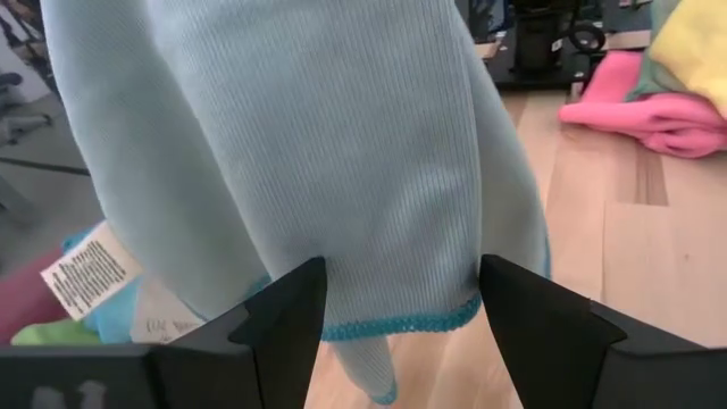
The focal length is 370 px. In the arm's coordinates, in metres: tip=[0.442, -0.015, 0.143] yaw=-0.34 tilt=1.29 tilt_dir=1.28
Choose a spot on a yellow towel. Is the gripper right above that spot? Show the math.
Yellow towel: pixel (690, 43)
Where the gripper would land: (400, 272)
Error right in the image ≈ 0.295 m
Error up in the image ≈ 0.300 m
Image right, in the arm's axes = (cos(yaw), sin(yaw)) = (cos(-0.34), sin(-0.34)) = (0.943, -0.333)
Image up, in the arm's axes = (-sin(yaw), cos(yaw)) = (0.333, 0.943)
Move = error right * image right + error up * image up = 0.295 * (0.943, -0.333) + 0.300 * (0.333, 0.943) = (0.378, 0.185) m
Goal = tip + move = (0.442, -0.015) + (0.378, 0.185) = (0.820, 0.170) m
Distance to move = sqrt(0.378^2 + 0.185^2) = 0.421 m
Lined up (within 0.02 m)? 0.421 >= 0.02, so no
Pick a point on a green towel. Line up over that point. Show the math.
Green towel: pixel (61, 333)
Where the gripper would land: (400, 272)
Error right in the image ≈ -0.283 m
Error up in the image ≈ 0.099 m (measured in the arm's xy plane; from this camera angle, the point appears below the landing spot)
Image right, in the arm's axes = (cos(yaw), sin(yaw)) = (cos(-0.34), sin(-0.34)) = (0.943, -0.333)
Image up, in the arm's axes = (-sin(yaw), cos(yaw)) = (0.333, 0.943)
Move = error right * image right + error up * image up = -0.283 * (0.943, -0.333) + 0.099 * (0.333, 0.943) = (-0.234, 0.188) m
Goal = tip + move = (0.442, -0.015) + (-0.234, 0.188) = (0.208, 0.173) m
Distance to move = sqrt((-0.234)^2 + 0.188^2) = 0.300 m
Lined up to begin with (within 0.02 m)? 0.300 >= 0.02, so no
